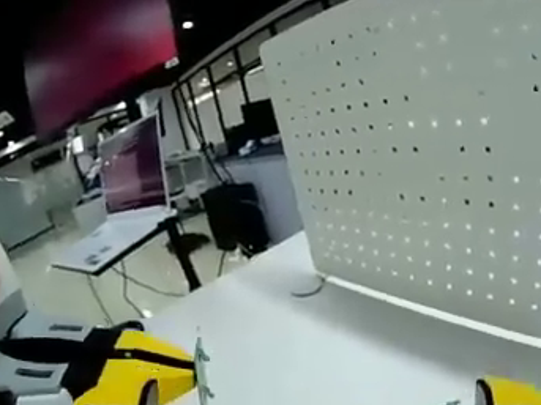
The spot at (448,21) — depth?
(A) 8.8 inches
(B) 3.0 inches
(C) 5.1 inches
A
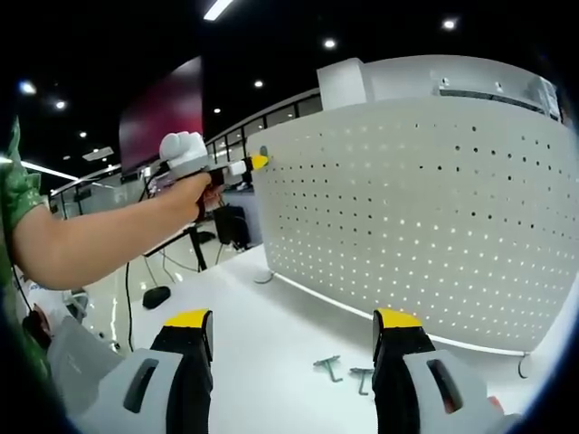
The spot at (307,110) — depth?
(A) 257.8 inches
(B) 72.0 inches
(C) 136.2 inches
C
